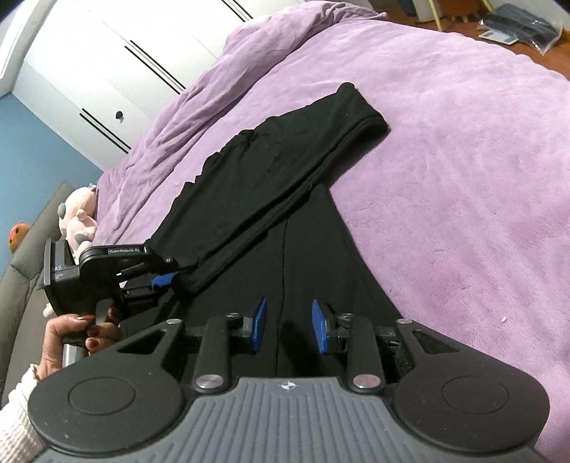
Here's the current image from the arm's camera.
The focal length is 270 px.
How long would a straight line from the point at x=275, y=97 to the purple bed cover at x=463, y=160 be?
44.6 centimeters

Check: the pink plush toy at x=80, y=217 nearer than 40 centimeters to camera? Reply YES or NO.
NO

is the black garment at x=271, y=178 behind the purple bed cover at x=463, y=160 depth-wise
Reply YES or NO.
YES

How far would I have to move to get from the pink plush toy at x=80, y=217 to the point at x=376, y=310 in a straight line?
143.0 centimeters

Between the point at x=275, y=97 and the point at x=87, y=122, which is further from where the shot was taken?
the point at x=87, y=122

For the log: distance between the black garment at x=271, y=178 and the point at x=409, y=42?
30.5 centimeters

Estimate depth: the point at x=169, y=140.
83.8 centimeters

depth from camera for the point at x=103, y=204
113.8 centimeters

